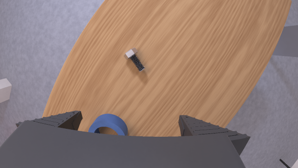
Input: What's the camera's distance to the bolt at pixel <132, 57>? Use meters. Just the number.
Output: 0.338
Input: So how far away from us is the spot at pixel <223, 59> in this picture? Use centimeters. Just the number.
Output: 36.5
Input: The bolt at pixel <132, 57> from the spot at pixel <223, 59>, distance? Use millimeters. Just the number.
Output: 258
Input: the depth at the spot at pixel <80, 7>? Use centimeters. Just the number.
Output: 112.1
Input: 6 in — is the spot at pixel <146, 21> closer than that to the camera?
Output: No
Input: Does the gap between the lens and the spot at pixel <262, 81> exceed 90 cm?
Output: Yes
